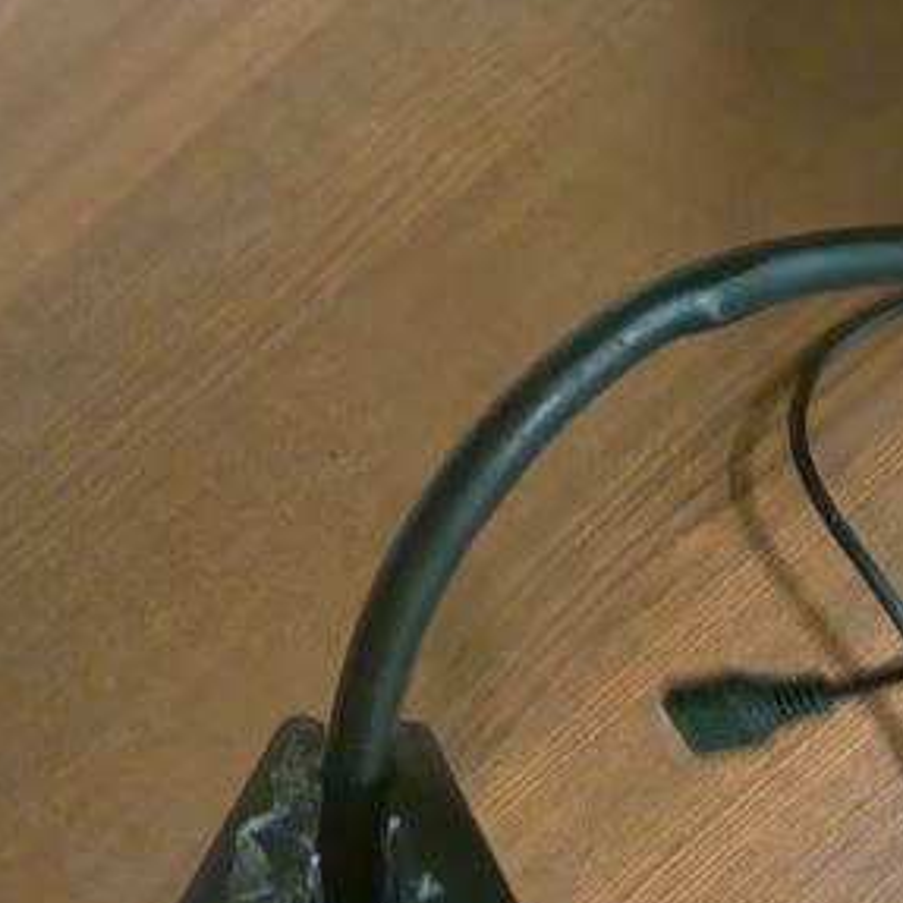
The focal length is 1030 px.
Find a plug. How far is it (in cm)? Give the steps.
Location: (731, 709)
Opposite edges: (674, 723), (832, 692)
Apparent span = sqrt((832 - 674)^2 + (723 - 692)^2) = 161 px
Actual span: about 5.2 cm
Depth = focal length * actual span / apparent span = 1030 * 5.2 / 161 = 33.3 cm
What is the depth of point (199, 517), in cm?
40.4
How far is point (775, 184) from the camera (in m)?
0.388
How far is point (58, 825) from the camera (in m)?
0.382
